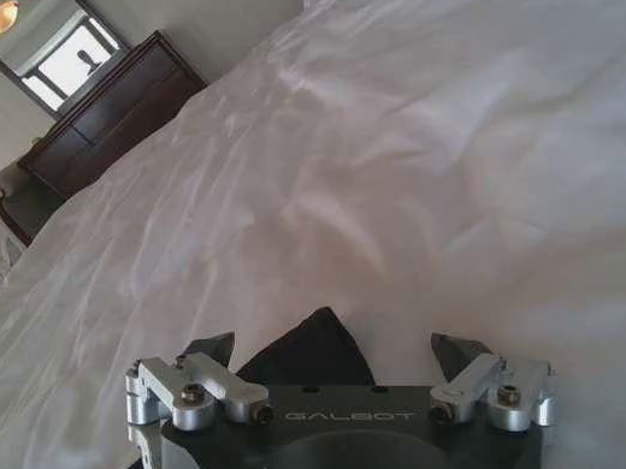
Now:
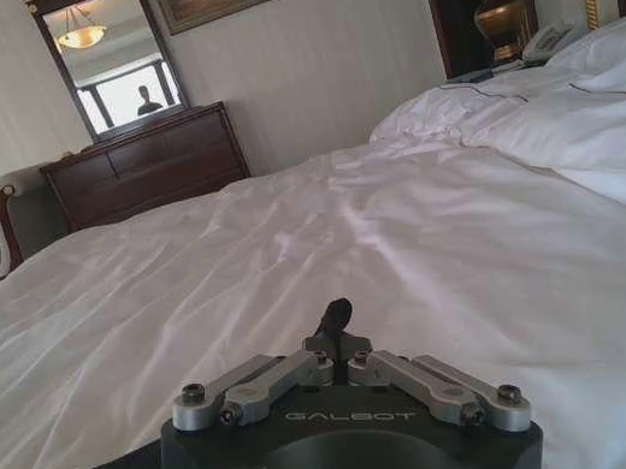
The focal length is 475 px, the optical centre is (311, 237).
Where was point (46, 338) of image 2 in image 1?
[61, 275]
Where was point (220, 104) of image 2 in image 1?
[157, 33]
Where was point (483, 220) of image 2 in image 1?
[384, 21]
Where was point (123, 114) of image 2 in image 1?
[74, 84]
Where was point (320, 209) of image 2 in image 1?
[261, 83]
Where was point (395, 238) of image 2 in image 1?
[317, 72]
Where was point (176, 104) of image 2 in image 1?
[116, 51]
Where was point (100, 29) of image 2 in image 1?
[12, 4]
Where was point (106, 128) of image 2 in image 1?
[62, 102]
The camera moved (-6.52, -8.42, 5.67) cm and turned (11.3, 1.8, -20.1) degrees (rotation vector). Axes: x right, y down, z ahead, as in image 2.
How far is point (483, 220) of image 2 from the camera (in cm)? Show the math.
Match in image 1: (384, 21)
Lens distortion: small
With the camera's turn undone = (384, 21) rotated by (-11.3, -1.8, 20.1) degrees = (415, 158)
Disparity in x = 415 − 483 = -68 px
Pixels from centre = 415 − 311 = 104 px
Depth = (focal length × move right − pixels from centre × move ahead) / disparity = (475 × (-6.52) − 104 × 5.67) / (-68) = (-3097 − 589.68) / (-68) = -3686.68 / (-68) = 54.2 cm
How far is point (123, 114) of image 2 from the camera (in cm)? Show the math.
Match in image 1: (74, 84)
Lens distortion: small
With the camera's turn undone = (74, 84) rotated by (-11.3, -1.8, 20.1) degrees = (118, 109)
Disparity in x = 118 − 123 = -5 px, too small to triangulate
Estimated depth ≈ 319.3 cm
